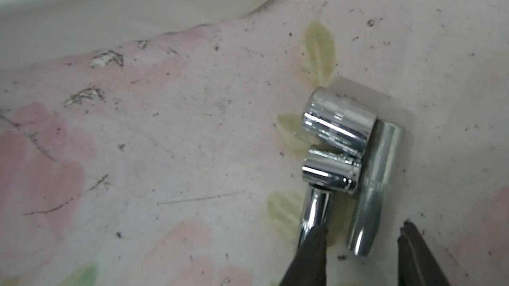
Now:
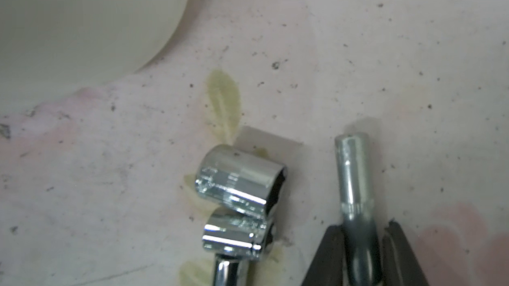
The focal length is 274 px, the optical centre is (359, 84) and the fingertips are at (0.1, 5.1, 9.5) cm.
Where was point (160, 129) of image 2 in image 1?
[258, 71]
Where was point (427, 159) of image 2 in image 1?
out of view
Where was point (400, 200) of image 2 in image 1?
[481, 158]
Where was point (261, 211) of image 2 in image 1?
[360, 150]
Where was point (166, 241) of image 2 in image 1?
[257, 172]
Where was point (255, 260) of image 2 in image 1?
[345, 196]
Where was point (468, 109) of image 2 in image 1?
out of view
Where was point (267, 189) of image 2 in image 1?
[368, 130]
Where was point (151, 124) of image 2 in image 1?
[250, 66]
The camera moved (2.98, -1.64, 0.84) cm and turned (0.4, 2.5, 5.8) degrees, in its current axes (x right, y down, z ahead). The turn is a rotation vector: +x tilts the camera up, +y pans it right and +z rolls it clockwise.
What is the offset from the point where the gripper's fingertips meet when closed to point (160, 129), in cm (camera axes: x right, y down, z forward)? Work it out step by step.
Same point in image 1: (258, 71)
Lens distortion: small
With the camera's turn undone = (258, 71) rotated by (-0.4, -2.5, -5.8) degrees = (244, 84)
Disparity in x = 244 − 160 = 84 px
Pixels from centre = 244 − 359 = -115 px
Depth = (focal length × move right − pixels from centre × move ahead) / disparity = (274 × 2.98 − (-115) × 0.84) / 84 = (816.52 − (-96.6)) / 84 = 913.12 / 84 = 10.9 cm
Right of the camera = (x − centre x) × depth / focal length = (160 − 359) × 10.9 / 274 = -7.9 cm
Down from the camera = (y − centre y) × depth / focal length = (129 − 84) × 10.9 / 274 = 1.8 cm
From the fingertips = (right, down, depth) − fingertips = (-7.9, 1.8, 10.9) − (0.1, 5.1, 9.5) = (-8.0, -3.3, 1.4) cm
Between the fingers? no
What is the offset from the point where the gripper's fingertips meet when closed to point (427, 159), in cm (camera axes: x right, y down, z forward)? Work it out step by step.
Same point in image 1: out of view, so can't triangulate
Depth by eye ≈ 9.9 cm
Right of the camera ≈ 2.5 cm
Down from the camera ≈ 2.5 cm
From the fingertips = (right, down, depth) − fingertips = (2.5, 2.5, 9.9) − (0.1, 5.1, 9.5) = (2.4, -2.6, 0.4) cm
Between the fingers? no
